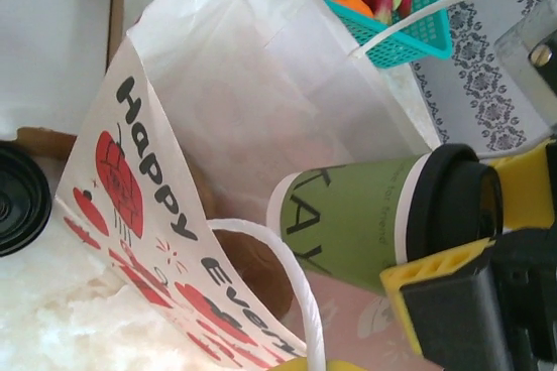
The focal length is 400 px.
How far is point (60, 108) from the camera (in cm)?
35.1
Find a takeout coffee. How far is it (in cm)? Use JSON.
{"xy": [349, 224], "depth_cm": 19.8}
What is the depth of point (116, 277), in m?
0.360
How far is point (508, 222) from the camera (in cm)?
21.4
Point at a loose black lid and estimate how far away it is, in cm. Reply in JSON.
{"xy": [16, 198], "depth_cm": 30.8}
